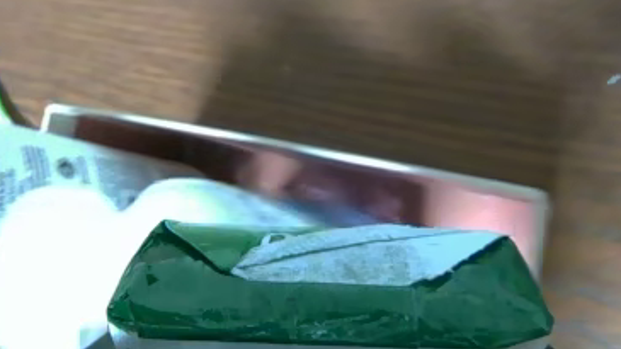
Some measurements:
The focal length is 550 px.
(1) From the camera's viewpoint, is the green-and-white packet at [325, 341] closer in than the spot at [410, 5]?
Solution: yes
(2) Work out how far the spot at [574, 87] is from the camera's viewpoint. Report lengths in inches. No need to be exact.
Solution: approx. 9 in
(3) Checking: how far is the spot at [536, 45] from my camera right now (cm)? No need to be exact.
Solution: approx. 23 cm
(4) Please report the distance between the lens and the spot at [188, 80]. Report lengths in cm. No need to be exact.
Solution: approx. 31 cm
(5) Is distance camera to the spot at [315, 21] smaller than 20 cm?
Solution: no
